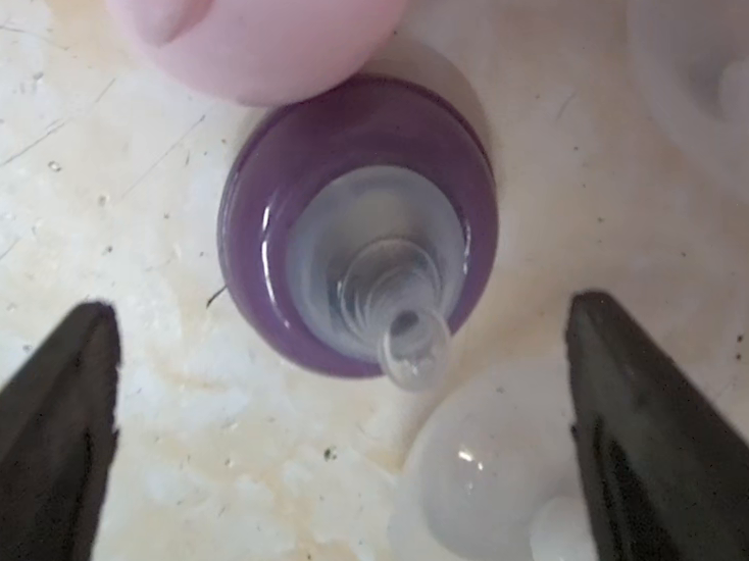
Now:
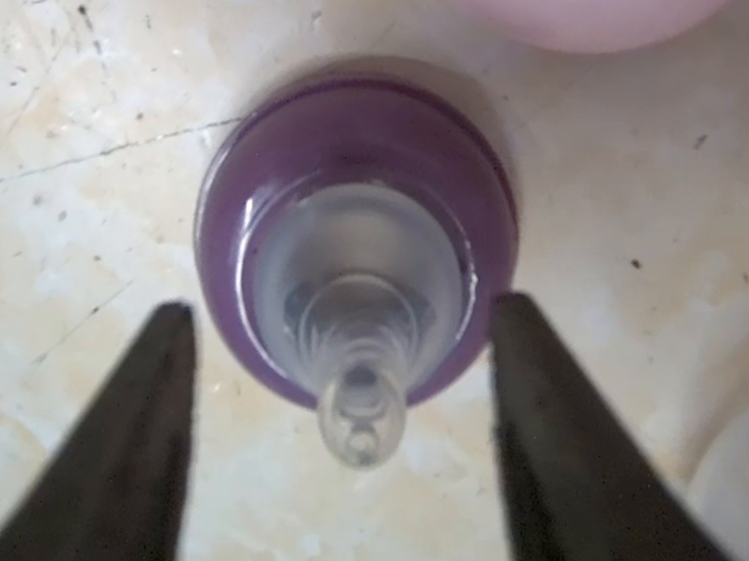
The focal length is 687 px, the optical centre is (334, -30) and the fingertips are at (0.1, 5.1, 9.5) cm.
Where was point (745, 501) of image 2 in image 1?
[455, 478]
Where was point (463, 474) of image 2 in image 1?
[205, 497]
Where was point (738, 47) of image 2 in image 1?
[421, 82]
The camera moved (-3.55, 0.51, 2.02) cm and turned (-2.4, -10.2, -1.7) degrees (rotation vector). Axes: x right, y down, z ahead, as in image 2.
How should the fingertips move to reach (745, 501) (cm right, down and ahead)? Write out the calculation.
In image 1: (455, 478)
Lens distortion: small
Without the rotation = (455, 478) rotated by (2.4, 10.2, 1.7) degrees = (565, 462)
Parallax in x = 565 - 745 = -180 px
Pixels from centre = 565 - 334 = 231 px
Depth = (focal length · move right - pixels from centre · move ahead) / parallax = (687 · (-3.55) - 231 · 2.02) / (-180) = (-2438.85 - 466.62) / (-180) = -2905.47 / (-180) = 16.1 cm
Right of the camera ≈ 9.6 cm
Down from the camera ≈ 11.6 cm
From the fingertips = (right, down, depth) - fingertips = (9.6, 11.6, 16.1) - (0.1, 5.1, 9.5) = (9.5, 6.5, 6.6) cm
Would the fingertips close on that exact spot? no
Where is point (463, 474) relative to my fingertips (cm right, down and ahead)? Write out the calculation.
In image 1: (205, 497)
Lens distortion: small
Without the rotation = (205, 497) rotated by (2.4, 10.2, 1.7) degrees = (316, 441)
Parallax in x = 316 - 463 = -147 px
Pixels from centre = 316 - 334 = -18 px
Depth = (focal length · move right - pixels from centre · move ahead) / parallax = (687 · (-3.55) - (-18) · 2.02) / (-147) = (-2438.85 - (-36.36)) / (-147) = -2402.49 / (-147) = 16.3 cm
Right of the camera ≈ 3.1 cm
Down from the camera ≈ 11.2 cm
From the fingertips = (right, down, depth) - fingertips = (3.1, 11.2, 16.3) - (0.1, 5.1, 9.5) = (3.0, 6.1, 6.8) cm
Would the fingertips close on that exact spot? no
